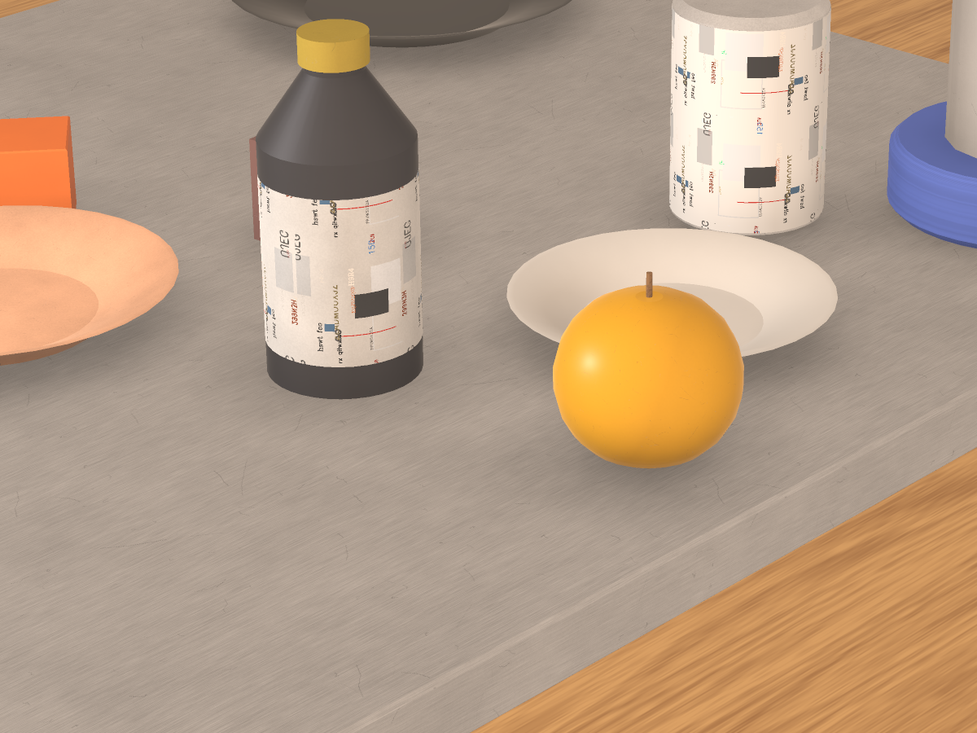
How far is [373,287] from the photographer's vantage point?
4.073 ft

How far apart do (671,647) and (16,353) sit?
1.47 meters

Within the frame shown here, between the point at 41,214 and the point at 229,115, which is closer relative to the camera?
the point at 41,214

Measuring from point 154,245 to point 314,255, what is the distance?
0.15 metres

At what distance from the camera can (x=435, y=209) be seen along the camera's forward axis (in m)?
1.45

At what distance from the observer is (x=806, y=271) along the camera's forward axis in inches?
52.57

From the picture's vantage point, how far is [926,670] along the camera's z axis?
2.62 metres

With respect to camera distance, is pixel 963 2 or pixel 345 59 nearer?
pixel 345 59

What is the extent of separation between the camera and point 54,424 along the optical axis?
1.24m

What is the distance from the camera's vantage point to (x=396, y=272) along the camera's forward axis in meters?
1.25

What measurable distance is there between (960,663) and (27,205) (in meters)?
1.42

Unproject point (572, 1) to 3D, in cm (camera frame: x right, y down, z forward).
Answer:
(4.9, -21.3, 173.6)

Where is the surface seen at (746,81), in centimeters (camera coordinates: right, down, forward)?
(11.9, -13.1, 137.2)

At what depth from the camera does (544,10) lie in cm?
166.3

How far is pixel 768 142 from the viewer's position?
1.39 metres

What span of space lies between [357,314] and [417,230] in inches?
1.76

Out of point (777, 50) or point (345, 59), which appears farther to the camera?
point (777, 50)
